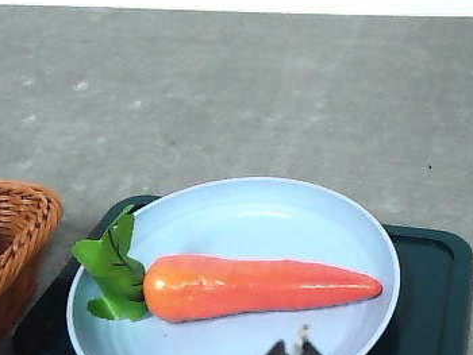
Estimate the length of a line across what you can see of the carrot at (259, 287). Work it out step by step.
Physical size: about 14.0 cm
Edges: (143, 287), (381, 287)
Apparent size = 381 - 143 = 238 px
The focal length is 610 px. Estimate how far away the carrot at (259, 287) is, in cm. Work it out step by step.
Distance = focal length * physical size / apparent size = 610 * 14.0 / 238 = 35.9 cm
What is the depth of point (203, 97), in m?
0.607
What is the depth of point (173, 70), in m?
0.657
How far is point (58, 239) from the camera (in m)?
0.459
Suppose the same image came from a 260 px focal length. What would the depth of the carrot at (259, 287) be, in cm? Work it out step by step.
Distance = focal length * physical size / apparent size = 260 * 14.0 / 238 = 15.3 cm
